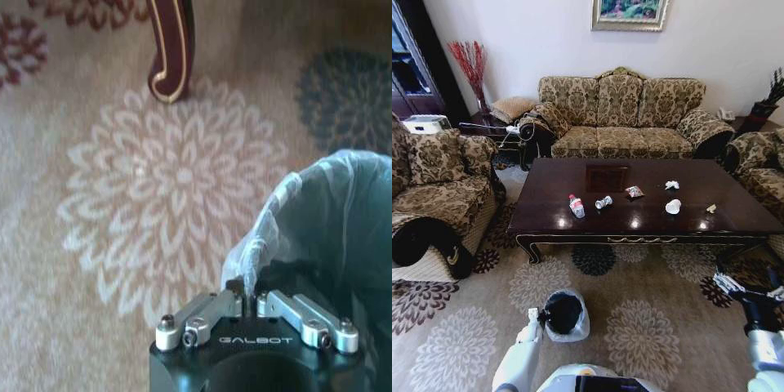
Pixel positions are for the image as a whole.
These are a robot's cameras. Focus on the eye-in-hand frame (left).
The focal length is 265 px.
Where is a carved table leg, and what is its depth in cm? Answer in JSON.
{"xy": [169, 49], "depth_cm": 57.4}
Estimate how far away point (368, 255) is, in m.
0.252
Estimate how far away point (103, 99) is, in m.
0.662
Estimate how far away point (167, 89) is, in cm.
64.4
